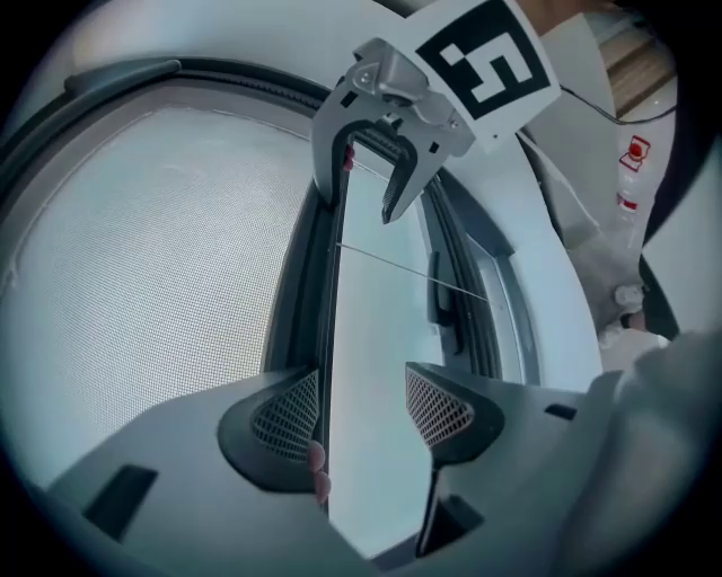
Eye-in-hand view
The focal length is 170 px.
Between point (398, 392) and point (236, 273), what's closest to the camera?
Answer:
point (236, 273)
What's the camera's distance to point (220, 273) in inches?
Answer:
5.7 inches
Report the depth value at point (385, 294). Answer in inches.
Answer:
9.8 inches
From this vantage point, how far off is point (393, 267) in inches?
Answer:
11.1 inches
